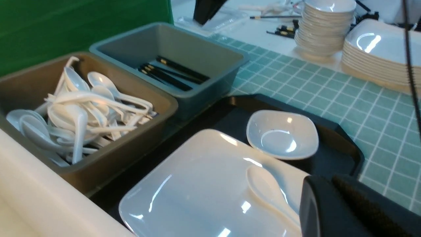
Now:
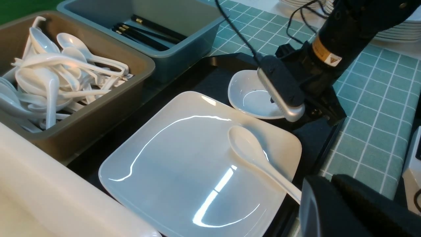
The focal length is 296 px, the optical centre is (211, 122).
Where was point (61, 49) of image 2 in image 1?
[91, 87]
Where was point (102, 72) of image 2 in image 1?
[128, 109]
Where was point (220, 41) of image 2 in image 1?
[239, 82]
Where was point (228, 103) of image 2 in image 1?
[246, 142]
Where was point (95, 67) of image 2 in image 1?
[122, 105]
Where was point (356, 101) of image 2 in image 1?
[374, 144]
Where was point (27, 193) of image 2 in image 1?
[52, 224]
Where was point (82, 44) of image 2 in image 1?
[110, 83]
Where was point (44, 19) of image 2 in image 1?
[78, 59]
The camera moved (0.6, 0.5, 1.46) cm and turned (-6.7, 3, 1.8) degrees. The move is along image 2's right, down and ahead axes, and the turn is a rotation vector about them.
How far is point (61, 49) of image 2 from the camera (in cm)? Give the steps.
Match in image 1: (91, 87)
Lens distortion: small
Without the rotation = (91, 87) rotated by (6.7, -3, -1.8) degrees = (68, 54)
Shift in x = 68 − 61 = 7 px, too small to triangulate
Depth ≈ 56.3 cm
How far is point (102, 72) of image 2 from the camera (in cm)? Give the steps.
Match in image 1: (128, 109)
Lens distortion: small
Without the rotation = (128, 109) rotated by (6.7, -3, -1.8) degrees = (109, 76)
Shift in x = 109 − 102 = 7 px, too small to triangulate
Depth ≈ 49.0 cm
